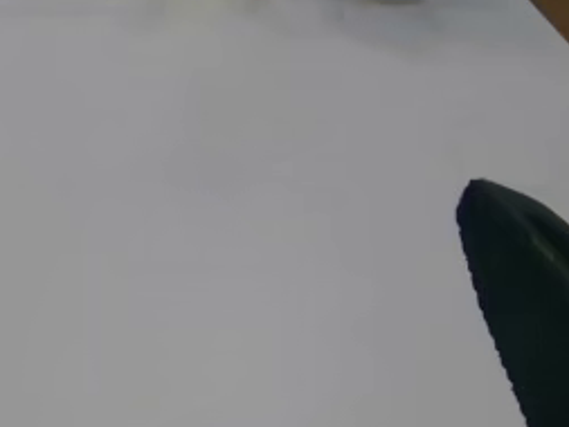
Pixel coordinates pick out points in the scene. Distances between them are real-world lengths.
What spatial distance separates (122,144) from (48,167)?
0.042m

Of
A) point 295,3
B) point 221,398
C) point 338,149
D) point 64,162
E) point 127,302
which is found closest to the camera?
point 221,398

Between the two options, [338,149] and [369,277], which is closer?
[369,277]

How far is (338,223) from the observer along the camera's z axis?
1.158 ft

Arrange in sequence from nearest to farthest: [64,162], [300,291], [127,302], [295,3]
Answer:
[127,302]
[300,291]
[64,162]
[295,3]

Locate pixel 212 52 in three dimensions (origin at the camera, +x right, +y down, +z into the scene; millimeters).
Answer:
(-45, -99, 454)

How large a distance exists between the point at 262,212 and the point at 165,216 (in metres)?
0.046

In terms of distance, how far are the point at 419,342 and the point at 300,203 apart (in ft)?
0.295

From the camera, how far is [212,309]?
11.77 inches

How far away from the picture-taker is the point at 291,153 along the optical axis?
0.389 metres

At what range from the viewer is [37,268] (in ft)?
0.976

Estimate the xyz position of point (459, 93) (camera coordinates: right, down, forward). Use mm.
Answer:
(98, -70, 457)

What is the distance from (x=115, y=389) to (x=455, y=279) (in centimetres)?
15.7

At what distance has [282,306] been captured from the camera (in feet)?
1.008

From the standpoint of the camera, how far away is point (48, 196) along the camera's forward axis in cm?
33.2

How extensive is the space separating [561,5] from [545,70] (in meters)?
2.118

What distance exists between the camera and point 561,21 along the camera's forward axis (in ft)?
7.708

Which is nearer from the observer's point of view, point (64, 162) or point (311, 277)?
point (311, 277)

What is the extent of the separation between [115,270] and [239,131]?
0.403ft

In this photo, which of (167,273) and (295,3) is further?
(295,3)

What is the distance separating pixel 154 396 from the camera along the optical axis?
26.2cm

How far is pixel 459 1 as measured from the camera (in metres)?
0.553

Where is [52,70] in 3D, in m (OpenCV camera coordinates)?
(-0.136, -0.085, 0.416)
